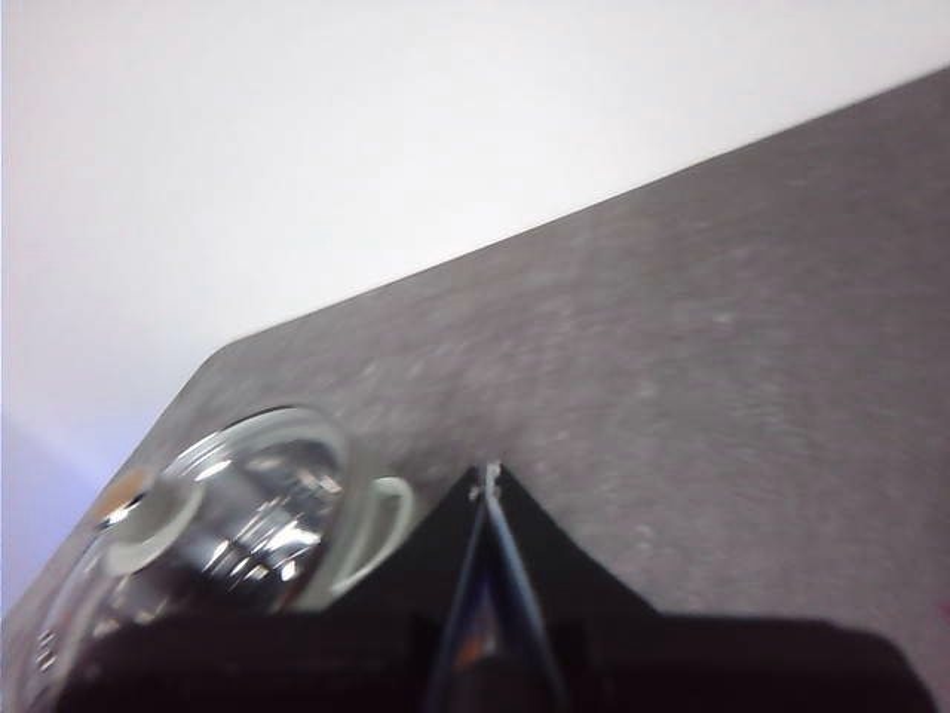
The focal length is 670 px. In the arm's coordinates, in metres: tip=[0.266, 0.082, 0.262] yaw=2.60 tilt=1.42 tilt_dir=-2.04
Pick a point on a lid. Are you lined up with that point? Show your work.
Lid: at (224, 513)
Where the gripper would land, going straight down: below the picture
Error right in the picture ≈ -0.282 m
Error up in the picture ≈ 0.255 m
Picture right, in the arm's axes = (cos(yaw), sin(yaw)) = (cos(2.60), sin(2.60)) = (-0.857, 0.516)
Picture up, in the arm's axes = (-sin(yaw), cos(yaw)) = (-0.516, -0.857)
Move = error right × picture right + error up × picture up = -0.282 × (-0.857, 0.516) + 0.255 × (-0.516, -0.857) = (0.110, -0.364) m
New position = tip + move = (0.266, 0.082) + (0.110, -0.364) = (0.376, -0.282) m
Length of the move = √(0.110² + (-0.364)²) = 0.380 m
Lined up (within 0.02 m)? 0.380 ≥ 0.02, so no
